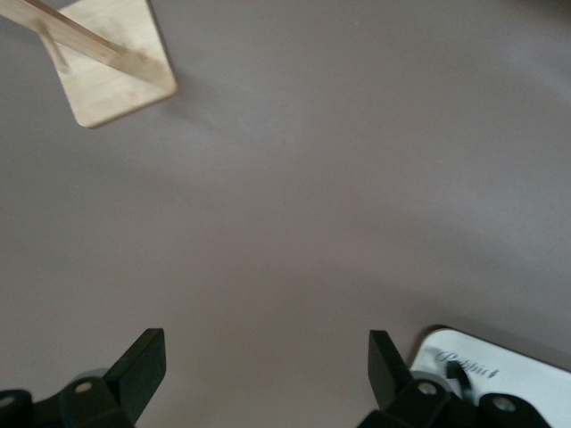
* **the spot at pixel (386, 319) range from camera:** 19.7 inches.
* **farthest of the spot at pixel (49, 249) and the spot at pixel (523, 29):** The spot at pixel (49, 249).
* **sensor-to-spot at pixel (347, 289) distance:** 19.7 inches.
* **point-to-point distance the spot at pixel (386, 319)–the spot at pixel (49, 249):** 21.1 inches.
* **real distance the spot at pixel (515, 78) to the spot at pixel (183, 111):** 17.5 inches.
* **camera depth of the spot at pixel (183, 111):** 19.4 inches.
